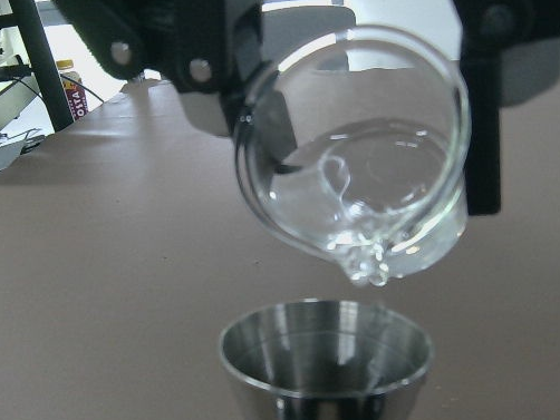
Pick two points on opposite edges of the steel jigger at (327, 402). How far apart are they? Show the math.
Physical size ~ 3.9 cm
Endpoints: (238, 402), (415, 402)
Size in the image = 415 - 238 = 177 px
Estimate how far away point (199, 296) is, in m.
0.45
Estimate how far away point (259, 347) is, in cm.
13.3
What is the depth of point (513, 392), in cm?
32.8
